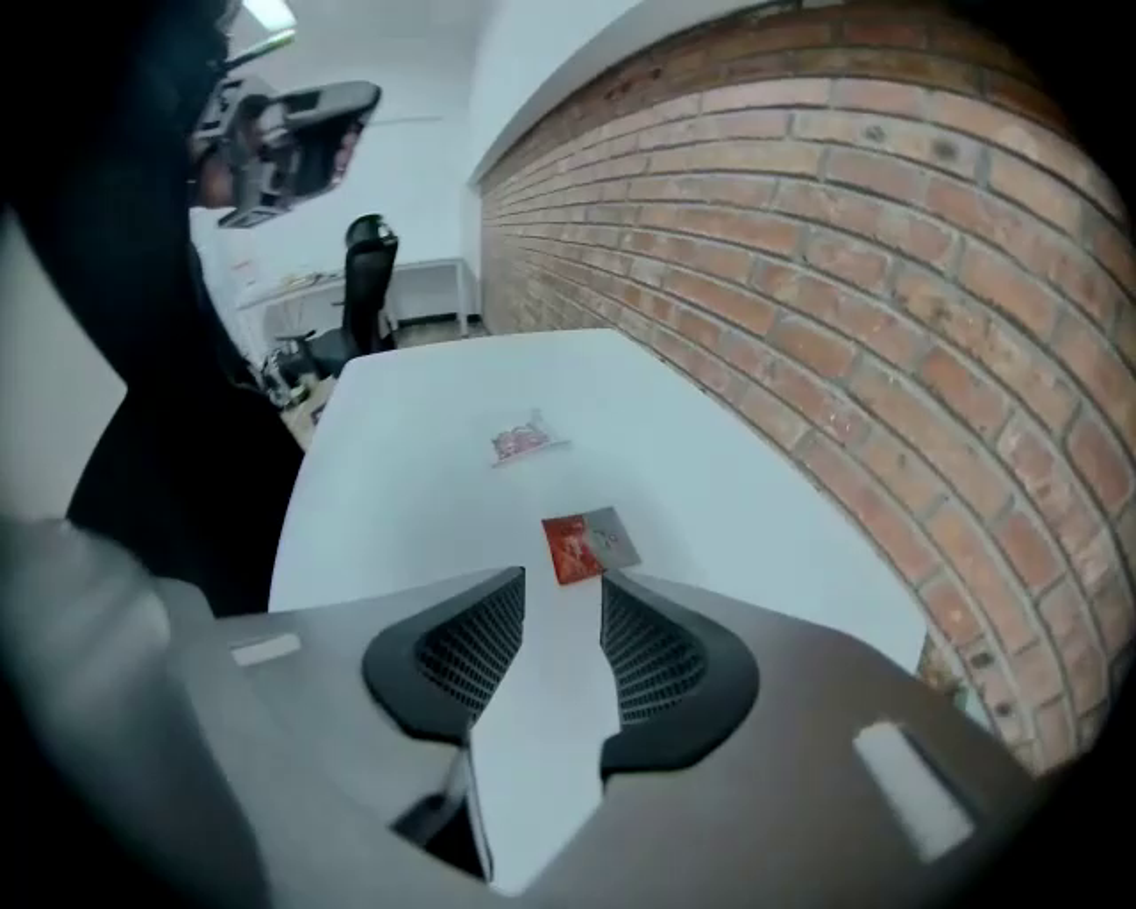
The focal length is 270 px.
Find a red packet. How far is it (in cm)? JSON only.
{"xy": [574, 563], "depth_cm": 19.6}
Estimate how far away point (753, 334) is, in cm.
31.6
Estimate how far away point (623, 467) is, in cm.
27.5
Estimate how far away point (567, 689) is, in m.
0.132
